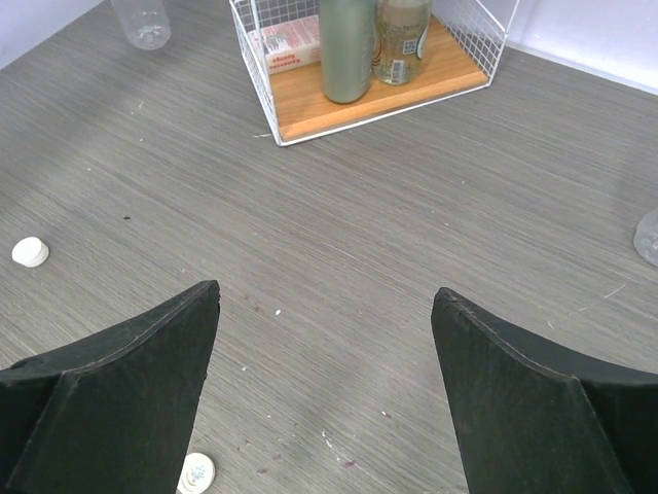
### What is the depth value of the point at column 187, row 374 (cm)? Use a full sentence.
The range from the camera to the point at column 187, row 374 is 12.0 cm.

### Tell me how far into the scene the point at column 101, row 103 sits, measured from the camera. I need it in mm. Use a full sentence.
Measured from the camera, the point at column 101, row 103 is 556 mm away.

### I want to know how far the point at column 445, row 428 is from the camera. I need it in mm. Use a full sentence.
Relative to the camera, the point at column 445, row 428 sits at a depth of 346 mm.

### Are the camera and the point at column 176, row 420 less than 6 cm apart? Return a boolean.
False

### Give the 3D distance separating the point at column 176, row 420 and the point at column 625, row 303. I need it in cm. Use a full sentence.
The vector from the point at column 176, row 420 to the point at column 625, row 303 has a length of 43.9 cm.

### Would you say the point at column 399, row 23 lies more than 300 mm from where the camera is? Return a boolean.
True

